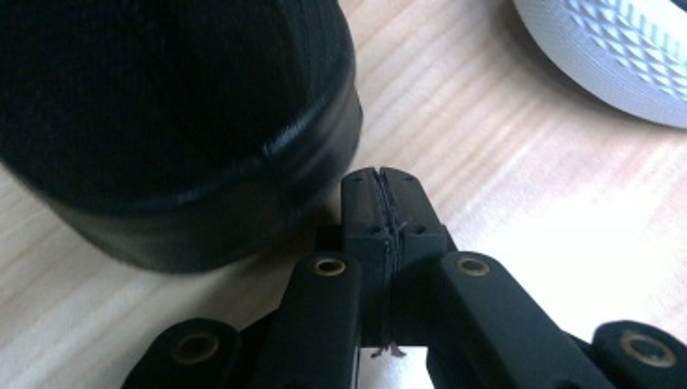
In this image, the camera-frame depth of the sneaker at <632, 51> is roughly 11 cm.
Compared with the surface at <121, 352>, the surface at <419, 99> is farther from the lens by 3 cm.
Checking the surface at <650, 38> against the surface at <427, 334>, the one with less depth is the surface at <427, 334>.
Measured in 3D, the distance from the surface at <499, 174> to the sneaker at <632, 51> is 5 cm.
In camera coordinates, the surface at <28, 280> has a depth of 10 cm.
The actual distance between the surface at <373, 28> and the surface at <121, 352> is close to 12 cm.
